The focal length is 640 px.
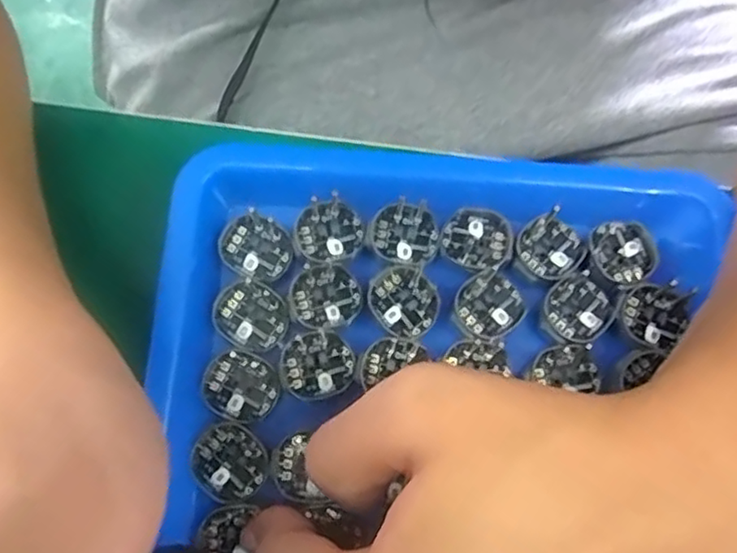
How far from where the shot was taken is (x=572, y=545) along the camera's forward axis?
146 mm

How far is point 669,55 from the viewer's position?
1.297 feet

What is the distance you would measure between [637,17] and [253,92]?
0.246 meters

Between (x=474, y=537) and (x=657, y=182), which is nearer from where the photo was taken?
(x=474, y=537)

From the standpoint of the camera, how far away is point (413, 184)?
0.258 m

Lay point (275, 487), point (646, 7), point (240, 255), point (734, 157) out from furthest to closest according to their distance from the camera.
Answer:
1. point (646, 7)
2. point (734, 157)
3. point (240, 255)
4. point (275, 487)

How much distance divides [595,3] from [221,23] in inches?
9.33

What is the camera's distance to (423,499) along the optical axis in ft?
0.490

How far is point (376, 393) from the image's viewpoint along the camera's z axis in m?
0.171

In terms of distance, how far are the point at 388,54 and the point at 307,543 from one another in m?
0.313

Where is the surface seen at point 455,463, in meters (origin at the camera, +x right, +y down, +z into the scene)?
(0.021, 0.044, 0.152)

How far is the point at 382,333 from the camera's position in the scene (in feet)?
0.790

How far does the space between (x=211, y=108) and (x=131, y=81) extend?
0.072 meters

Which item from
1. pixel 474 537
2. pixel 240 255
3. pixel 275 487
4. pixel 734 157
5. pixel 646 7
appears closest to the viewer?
pixel 474 537

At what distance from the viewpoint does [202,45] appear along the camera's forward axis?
399 millimetres

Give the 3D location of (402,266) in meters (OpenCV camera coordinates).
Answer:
(0.013, -0.004, 0.248)

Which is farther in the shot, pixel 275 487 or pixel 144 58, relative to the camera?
pixel 144 58

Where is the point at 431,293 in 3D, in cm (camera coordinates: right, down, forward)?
(2.4, 0.7, 24.5)

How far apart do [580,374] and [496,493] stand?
105 millimetres

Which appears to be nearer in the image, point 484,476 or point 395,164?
point 484,476

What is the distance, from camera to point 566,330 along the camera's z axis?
9.58 inches

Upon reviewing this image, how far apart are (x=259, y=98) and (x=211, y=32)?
1.92 inches

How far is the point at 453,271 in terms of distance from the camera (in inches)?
9.77
